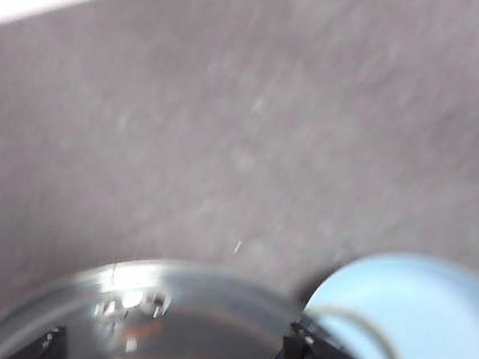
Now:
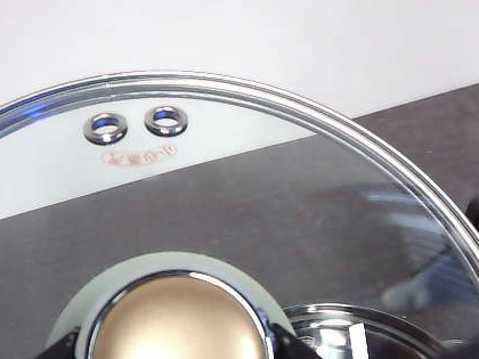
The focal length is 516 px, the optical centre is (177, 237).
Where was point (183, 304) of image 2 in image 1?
moved
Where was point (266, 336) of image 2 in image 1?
moved
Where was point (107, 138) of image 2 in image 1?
moved
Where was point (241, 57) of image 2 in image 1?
out of view
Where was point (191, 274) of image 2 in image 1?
moved
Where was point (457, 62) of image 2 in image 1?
out of view
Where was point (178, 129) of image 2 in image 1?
moved
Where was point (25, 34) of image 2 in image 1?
out of view
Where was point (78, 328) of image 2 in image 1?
on the gripper
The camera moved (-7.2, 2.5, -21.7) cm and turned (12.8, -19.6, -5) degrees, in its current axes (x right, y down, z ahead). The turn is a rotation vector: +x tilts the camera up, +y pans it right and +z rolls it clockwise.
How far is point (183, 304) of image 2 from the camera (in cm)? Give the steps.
Same point in image 1: it moved, so can't triangulate
Depth by eye ≈ 11.0 cm
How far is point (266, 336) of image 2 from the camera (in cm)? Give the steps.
Same point in image 1: it moved, so can't triangulate
Depth by eye ≈ 11.1 cm
